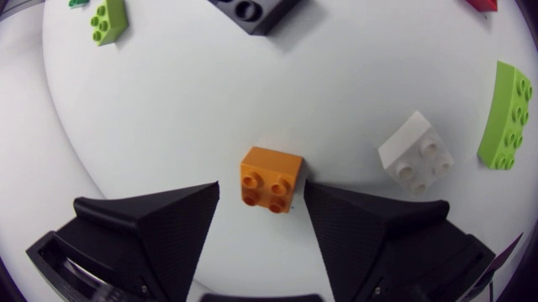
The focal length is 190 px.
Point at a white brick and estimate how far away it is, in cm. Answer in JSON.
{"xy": [417, 154], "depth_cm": 6.4}
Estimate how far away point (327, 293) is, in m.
0.205
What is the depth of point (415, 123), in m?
0.069
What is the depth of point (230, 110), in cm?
11.1
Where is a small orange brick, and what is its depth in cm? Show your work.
Location: (271, 178)
Opposite edges: (239, 172), (295, 186)
Span in pixels = √((295 - 239)² + (186 - 172)²) = 58 px
Actual span ≈ 3.1 cm
Depth = focal length · actual span / span in pixels = 190 · 3.1 / 58 = 10.2 cm
